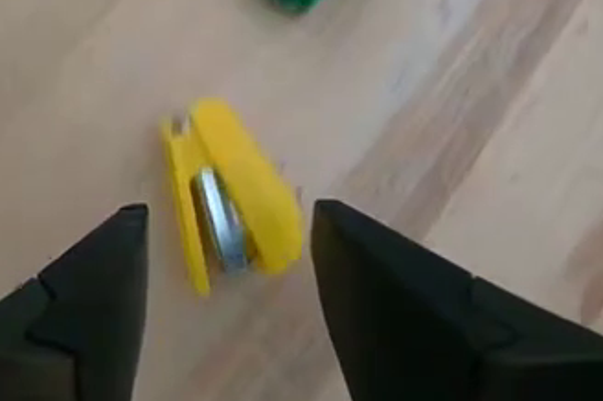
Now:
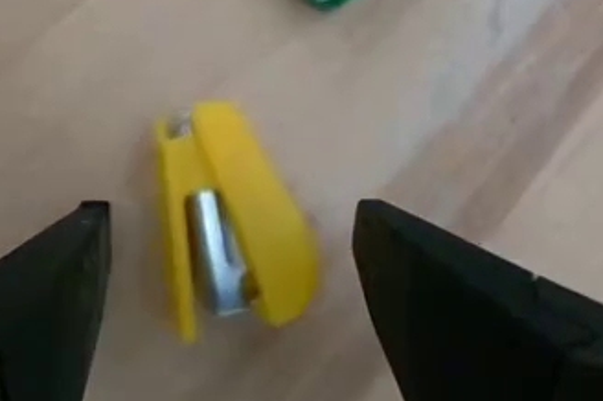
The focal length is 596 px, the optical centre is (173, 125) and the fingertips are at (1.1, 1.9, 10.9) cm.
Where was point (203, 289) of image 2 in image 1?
[211, 251]
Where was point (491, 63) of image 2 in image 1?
[444, 43]
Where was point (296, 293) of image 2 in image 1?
[289, 253]
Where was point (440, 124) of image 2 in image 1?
[404, 100]
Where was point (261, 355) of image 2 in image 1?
[266, 305]
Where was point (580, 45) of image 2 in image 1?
[520, 20]
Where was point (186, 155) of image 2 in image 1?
[189, 146]
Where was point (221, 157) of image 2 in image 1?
[217, 148]
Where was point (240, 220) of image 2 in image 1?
[238, 198]
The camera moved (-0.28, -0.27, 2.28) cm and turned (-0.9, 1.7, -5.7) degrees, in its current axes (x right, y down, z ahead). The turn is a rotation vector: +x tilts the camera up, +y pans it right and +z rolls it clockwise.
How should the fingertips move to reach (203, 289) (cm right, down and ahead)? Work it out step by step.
In image 1: (211, 251)
Lens distortion: small
Without the rotation = (211, 251) rotated by (0.9, -1.7, 5.7) degrees = (181, 243)
Parallax in y = 243 - 289 = -46 px
Pixels from centre = 243 - 125 = 118 px
Depth = (focal length · move down - pixels from centre · move ahead) / parallax = (596 · (-0.27) - 118 · 2.28) / (-46) = (-160.92 - 269.04) / (-46) = -429.96 / (-46) = 9.3 cm
Right of the camera = (x - centre x) · depth / focal length = (203 - 173) · 9.3 / 596 = 0.5 cm
Down from the camera = (y - centre y) · depth / focal length = (289 - 125) · 9.3 / 596 = 2.6 cm
Offset = (right, down, depth) - fingertips = (0.5, 2.6, 9.3) - (1.1, 1.9, 10.9) = (-0.6, 0.7, -1.6) cm
Between the fingers? yes
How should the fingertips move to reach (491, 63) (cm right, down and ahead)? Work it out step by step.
In image 1: (444, 43)
Lens distortion: small
Without the rotation = (444, 43) rotated by (0.9, -1.7, 5.7) degrees = (431, 61)
Parallax in x = 431 - 491 = -60 px
Pixels from centre = 431 - 173 = 258 px
Depth = (focal length · move right - pixels from centre · move ahead) / parallax = (596 · (-0.28) - 258 · 2.28) / (-60) = (-166.88 - 588.24) / (-60) = -755.12 / (-60) = 12.6 cm
Right of the camera = (x - centre x) · depth / focal length = (491 - 173) · 12.6 / 596 = 6.7 cm
Down from the camera = (y - centre y) · depth / focal length = (63 - 125) · 12.6 / 596 = -1.3 cm
Offset = (right, down, depth) - fingertips = (6.7, -1.3, 12.6) - (1.1, 1.9, 10.9) = (5.6, -3.2, 1.7) cm
Between the fingers? no
